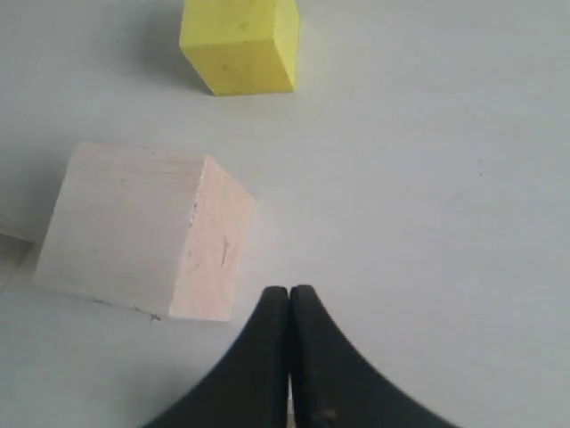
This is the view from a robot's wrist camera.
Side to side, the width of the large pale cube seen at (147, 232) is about eleven centimetres.
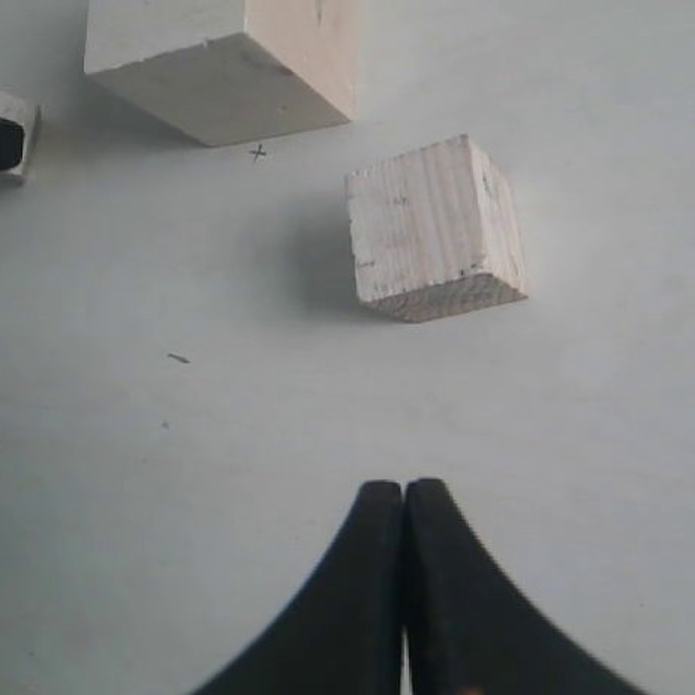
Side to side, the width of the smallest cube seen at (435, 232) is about seven centimetres.
